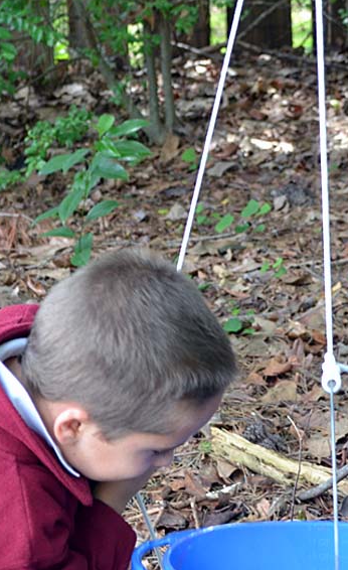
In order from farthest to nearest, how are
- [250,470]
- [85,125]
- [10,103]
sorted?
1. [10,103]
2. [85,125]
3. [250,470]

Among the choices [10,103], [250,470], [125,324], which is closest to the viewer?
[125,324]

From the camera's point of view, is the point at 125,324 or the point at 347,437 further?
the point at 347,437

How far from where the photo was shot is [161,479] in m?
2.56

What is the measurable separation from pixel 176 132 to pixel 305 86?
81 centimetres

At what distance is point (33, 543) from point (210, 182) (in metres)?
3.31

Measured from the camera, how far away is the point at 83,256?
3259 millimetres

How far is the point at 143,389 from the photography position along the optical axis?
1425mm

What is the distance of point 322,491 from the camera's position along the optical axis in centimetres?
235

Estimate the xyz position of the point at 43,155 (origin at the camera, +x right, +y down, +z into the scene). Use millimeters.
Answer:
(-454, -450, 4110)

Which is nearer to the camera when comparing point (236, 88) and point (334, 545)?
point (334, 545)

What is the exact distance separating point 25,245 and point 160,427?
2748 millimetres

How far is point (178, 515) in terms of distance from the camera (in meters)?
2.39

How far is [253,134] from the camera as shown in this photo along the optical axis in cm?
505

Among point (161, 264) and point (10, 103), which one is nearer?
point (161, 264)

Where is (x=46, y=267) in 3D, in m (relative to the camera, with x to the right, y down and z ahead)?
(-0.41, -0.06, 3.85)

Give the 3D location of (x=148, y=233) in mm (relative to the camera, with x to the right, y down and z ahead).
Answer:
(-91, -183, 4170)

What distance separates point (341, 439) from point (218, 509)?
1.09 feet

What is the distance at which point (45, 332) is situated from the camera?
1487 mm

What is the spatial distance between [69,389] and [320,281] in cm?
219

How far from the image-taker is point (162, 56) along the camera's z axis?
15.9ft

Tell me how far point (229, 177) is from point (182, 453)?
84.5 inches

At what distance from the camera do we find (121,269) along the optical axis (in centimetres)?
148
